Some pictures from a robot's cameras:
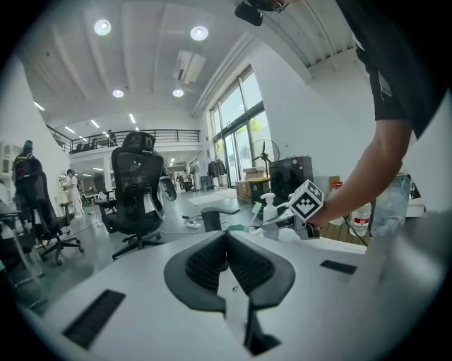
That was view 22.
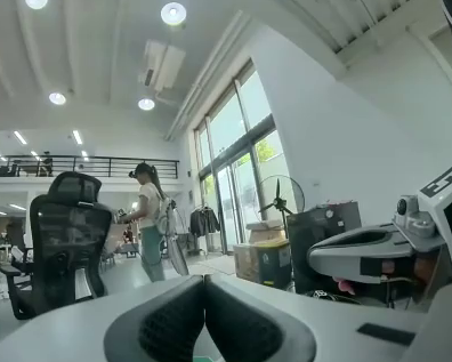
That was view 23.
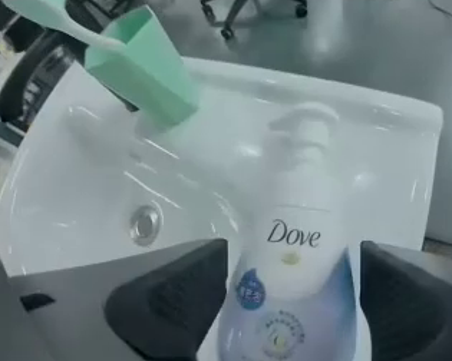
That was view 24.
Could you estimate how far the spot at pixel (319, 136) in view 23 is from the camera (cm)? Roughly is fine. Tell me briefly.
258 cm.
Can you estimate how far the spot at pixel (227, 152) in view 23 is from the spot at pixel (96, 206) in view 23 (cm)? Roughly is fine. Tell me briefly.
426 cm or so.
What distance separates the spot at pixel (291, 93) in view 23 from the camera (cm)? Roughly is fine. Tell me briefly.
Roughly 297 cm from the viewpoint.
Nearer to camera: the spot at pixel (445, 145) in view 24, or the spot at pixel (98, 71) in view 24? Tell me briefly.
Closer: the spot at pixel (98, 71) in view 24
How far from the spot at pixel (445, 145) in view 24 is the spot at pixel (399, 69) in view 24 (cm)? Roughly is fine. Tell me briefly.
That's roughly 37 cm.
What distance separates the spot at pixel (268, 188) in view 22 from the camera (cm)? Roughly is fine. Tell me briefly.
224 cm, roughly.
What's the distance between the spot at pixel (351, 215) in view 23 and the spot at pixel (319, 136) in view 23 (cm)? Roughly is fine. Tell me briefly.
roughly 150 cm
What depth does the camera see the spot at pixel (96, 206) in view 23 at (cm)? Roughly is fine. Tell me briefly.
About 84 cm from the camera.
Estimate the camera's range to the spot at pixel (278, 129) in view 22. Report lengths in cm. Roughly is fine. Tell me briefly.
About 257 cm from the camera.
